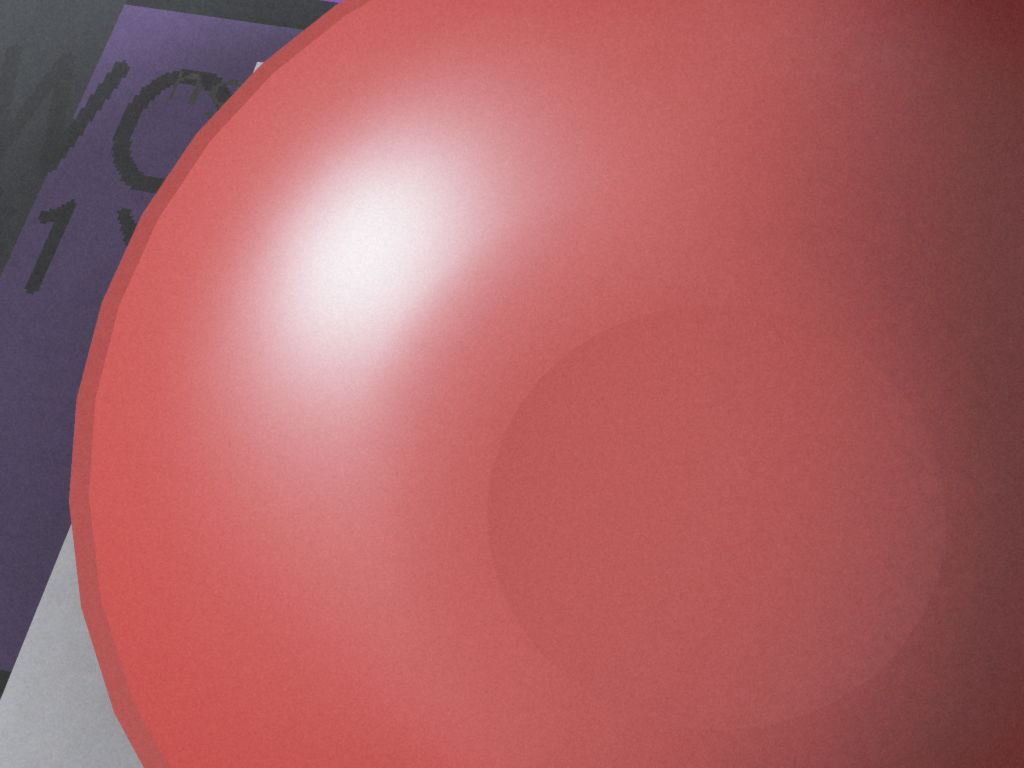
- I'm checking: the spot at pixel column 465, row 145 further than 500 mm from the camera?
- No.
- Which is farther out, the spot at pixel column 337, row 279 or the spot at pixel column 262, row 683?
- The spot at pixel column 337, row 279.
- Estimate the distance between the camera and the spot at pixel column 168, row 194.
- 249 mm.
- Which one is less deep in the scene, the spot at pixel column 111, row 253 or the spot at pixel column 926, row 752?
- The spot at pixel column 926, row 752.
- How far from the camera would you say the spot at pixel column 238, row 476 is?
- 256 mm.
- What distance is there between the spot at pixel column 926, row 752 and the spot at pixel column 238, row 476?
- 119 mm.
